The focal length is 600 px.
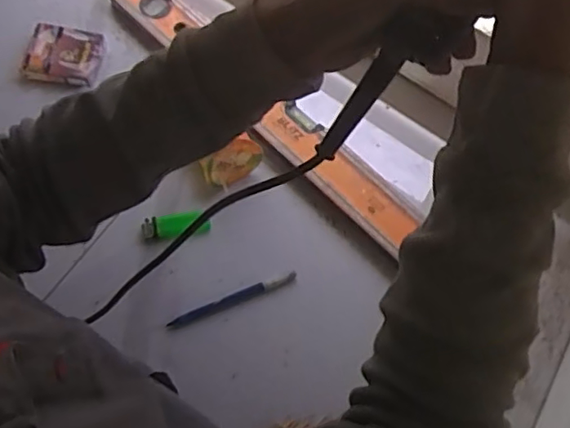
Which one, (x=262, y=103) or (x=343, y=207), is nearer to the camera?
(x=262, y=103)

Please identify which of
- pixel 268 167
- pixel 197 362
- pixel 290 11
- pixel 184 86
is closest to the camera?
pixel 290 11

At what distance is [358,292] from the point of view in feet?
2.09

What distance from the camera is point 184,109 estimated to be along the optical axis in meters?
0.36

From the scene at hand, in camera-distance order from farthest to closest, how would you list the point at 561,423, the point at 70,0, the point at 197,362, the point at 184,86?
1. the point at 70,0
2. the point at 197,362
3. the point at 561,423
4. the point at 184,86

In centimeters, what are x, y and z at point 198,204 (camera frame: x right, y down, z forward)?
(-10.0, -1.1, 68.3)

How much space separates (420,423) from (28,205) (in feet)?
0.93

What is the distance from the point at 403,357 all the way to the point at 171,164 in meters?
0.20

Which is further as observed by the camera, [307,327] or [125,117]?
[307,327]

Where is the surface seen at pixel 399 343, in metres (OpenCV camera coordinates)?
(0.062, 0.070, 0.323)

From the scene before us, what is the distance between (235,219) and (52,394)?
1.332 ft

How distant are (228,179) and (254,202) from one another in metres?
0.04

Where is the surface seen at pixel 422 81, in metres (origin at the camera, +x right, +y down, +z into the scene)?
(0.166, -0.160, 0.721)

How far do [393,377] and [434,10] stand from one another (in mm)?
192

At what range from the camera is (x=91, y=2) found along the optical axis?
76.7 cm

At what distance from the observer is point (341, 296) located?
0.64 metres

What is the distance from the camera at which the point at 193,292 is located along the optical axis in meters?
0.65

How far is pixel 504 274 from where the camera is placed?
0.29 metres

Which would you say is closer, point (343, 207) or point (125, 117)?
point (125, 117)

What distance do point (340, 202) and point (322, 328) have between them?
139 mm

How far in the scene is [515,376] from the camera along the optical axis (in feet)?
0.99

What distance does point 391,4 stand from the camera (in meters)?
0.30

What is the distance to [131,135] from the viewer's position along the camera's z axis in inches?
14.66
